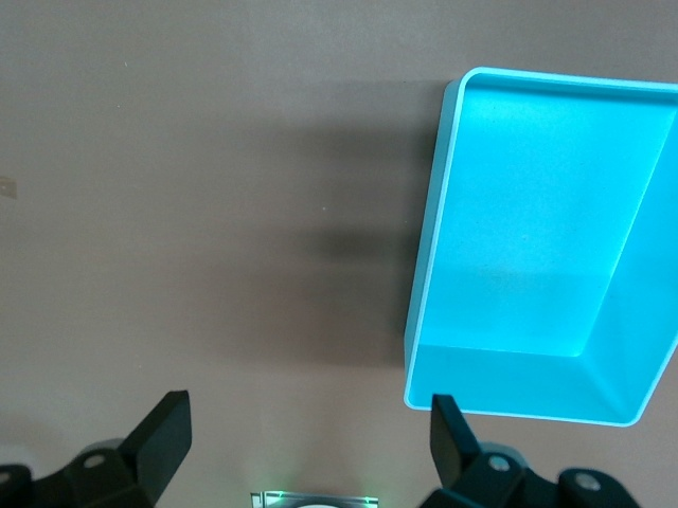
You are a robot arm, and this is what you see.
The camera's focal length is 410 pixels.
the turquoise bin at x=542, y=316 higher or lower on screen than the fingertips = higher
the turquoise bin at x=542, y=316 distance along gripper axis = 31 cm
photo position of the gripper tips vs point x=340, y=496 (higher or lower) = higher
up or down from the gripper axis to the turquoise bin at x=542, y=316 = down
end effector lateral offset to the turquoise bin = 25 cm to the right
